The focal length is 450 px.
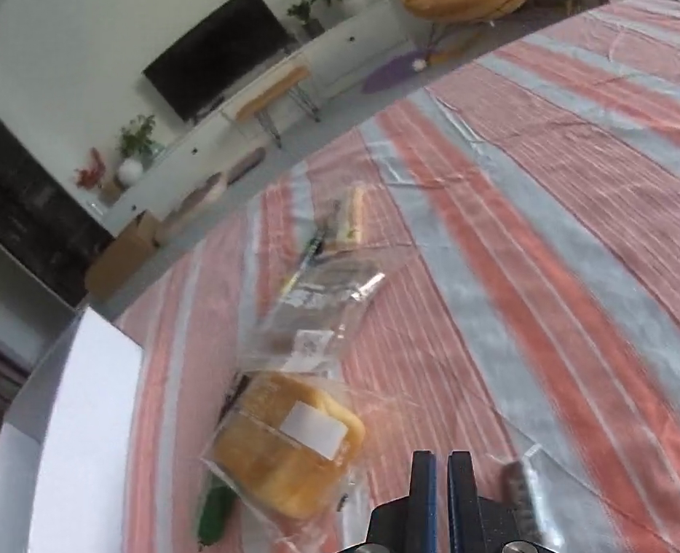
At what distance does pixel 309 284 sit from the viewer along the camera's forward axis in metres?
0.350

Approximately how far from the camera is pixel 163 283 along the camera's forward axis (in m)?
0.680

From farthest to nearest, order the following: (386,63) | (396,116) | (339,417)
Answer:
(386,63)
(396,116)
(339,417)

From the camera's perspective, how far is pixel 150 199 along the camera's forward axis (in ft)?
9.545

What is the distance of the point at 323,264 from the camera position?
38.2 centimetres

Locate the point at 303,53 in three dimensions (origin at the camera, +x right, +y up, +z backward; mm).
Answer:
(-275, 1368, -2523)

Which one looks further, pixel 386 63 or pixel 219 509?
pixel 386 63

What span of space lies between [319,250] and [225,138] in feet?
8.582

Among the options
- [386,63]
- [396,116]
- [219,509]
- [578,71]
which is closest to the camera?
[219,509]

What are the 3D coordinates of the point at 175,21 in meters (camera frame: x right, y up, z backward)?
(-1.124, 1.652, -2.427)

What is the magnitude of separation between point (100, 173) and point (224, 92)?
3.481ft

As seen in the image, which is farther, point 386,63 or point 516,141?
point 386,63

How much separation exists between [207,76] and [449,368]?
2927 mm

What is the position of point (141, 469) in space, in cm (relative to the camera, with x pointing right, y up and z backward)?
(-20.9, -18.1, -39.3)

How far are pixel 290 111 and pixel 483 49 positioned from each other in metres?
1.232

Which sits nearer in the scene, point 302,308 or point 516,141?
point 302,308

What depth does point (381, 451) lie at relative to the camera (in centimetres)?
24.7

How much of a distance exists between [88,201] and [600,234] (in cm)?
338.5

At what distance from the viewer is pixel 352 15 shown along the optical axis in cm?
246.0

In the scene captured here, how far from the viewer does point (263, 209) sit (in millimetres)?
603

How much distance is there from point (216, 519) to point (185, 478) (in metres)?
0.083

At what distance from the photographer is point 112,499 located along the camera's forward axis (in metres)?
0.370

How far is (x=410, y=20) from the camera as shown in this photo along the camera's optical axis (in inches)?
96.83
